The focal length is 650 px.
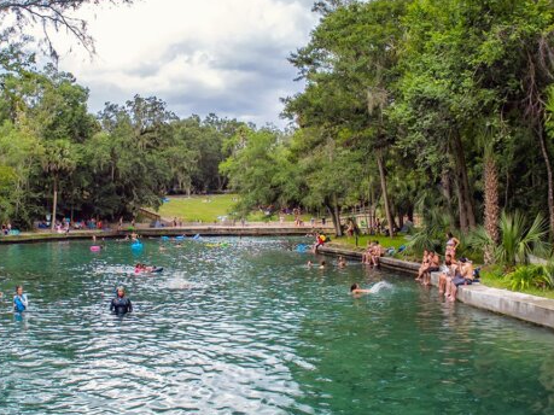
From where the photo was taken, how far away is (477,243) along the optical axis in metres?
28.7

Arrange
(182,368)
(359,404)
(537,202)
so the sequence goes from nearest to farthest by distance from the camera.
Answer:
1. (359,404)
2. (182,368)
3. (537,202)

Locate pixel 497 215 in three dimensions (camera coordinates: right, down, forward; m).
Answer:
(9.72, 0.40, 30.68)

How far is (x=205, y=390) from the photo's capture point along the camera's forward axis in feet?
40.6

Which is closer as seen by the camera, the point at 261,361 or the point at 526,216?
the point at 261,361

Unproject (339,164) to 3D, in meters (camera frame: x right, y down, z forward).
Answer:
(4.02, -2.81, 44.63)

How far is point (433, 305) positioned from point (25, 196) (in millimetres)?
50065

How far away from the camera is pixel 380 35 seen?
35949mm

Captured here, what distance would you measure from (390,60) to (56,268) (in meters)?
22.0

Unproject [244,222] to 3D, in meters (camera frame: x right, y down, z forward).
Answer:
(-3.90, 1.76, 73.76)

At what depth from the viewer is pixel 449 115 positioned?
87.2ft

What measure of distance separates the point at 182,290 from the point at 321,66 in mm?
19328

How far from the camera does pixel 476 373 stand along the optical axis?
13.9 meters

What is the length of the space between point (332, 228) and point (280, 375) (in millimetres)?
55110

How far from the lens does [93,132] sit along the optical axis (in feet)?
237

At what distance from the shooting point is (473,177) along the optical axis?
39.0 m

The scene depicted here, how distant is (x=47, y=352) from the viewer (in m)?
15.4

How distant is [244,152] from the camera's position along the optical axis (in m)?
63.3

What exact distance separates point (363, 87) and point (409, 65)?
8.26 meters

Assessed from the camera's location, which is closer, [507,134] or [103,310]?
[103,310]

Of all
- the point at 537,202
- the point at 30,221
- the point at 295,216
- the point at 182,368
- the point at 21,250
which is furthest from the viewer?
the point at 295,216

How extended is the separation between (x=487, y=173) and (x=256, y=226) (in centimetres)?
4763

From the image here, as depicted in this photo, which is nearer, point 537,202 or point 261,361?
point 261,361
